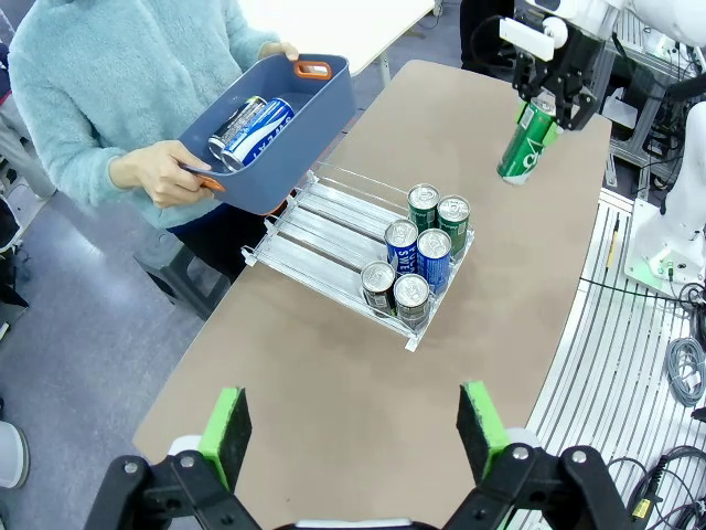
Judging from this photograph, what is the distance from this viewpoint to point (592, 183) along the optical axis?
0.752m

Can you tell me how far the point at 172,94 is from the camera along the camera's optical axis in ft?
2.023

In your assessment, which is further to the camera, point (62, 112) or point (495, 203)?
point (495, 203)

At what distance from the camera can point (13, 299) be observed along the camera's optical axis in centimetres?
183.7

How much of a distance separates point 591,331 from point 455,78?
28.55 inches

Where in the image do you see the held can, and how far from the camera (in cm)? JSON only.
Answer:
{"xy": [526, 145], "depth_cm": 51.6}

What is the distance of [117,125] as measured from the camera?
58.3 cm

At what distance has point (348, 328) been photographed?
687 millimetres

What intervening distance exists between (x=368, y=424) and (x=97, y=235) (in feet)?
7.505

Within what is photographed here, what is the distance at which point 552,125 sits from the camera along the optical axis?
1.561ft

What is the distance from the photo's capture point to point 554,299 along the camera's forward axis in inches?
25.65

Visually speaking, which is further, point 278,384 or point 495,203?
point 495,203

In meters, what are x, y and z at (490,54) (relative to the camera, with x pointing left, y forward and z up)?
(-0.794, 1.987, 1.239)

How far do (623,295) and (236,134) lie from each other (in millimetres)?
863

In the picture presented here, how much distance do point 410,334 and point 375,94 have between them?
2071 mm

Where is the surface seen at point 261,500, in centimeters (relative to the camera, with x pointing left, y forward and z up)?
(15.2, 56.5, -38.4)

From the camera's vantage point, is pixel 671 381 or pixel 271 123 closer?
pixel 271 123

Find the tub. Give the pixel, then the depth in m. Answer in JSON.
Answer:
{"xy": [299, 145], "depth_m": 0.577}

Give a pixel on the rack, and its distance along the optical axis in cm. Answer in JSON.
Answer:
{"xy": [332, 215], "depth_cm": 80.0}

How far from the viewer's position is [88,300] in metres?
1.903
